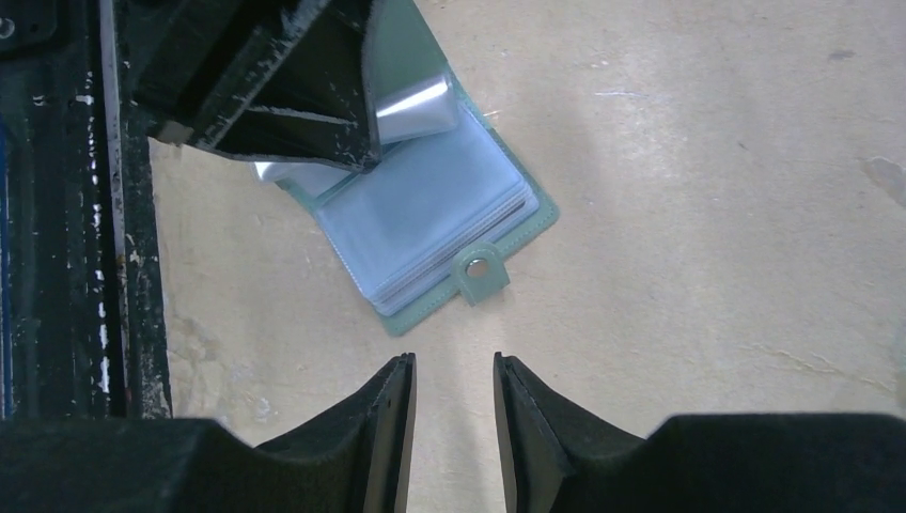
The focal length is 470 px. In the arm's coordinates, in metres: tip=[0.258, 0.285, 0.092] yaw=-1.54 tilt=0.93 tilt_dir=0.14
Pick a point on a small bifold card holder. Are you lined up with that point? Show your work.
Small bifold card holder: pixel (425, 221)
Where the gripper would land if lowered straight down: (479, 365)
Offset right in the image: about -0.023 m
Offset up in the image: about 0.069 m
Image right, in the arm's axes = (cos(yaw), sin(yaw)) = (cos(-1.54), sin(-1.54)) = (0.031, -1.000)
Image up, in the arm's axes = (-sin(yaw), cos(yaw)) = (1.000, 0.031)
Move = offset right * image right + offset up * image up = -0.023 * (0.031, -1.000) + 0.069 * (1.000, 0.031) = (0.068, 0.025) m
Target = tip + move = (0.258, 0.285) + (0.068, 0.025) = (0.326, 0.310) m
Distance to move = sqrt(0.068^2 + 0.025^2) = 0.072 m
Lined up (within 0.02 m)? 0.072 >= 0.02, so no
